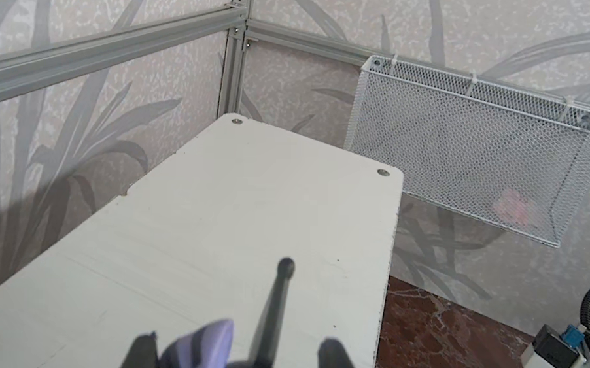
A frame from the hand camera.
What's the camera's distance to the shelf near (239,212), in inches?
13.4
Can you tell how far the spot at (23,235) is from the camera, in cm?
51.1
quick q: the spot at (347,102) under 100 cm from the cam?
yes
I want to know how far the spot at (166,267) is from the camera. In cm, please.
27.8
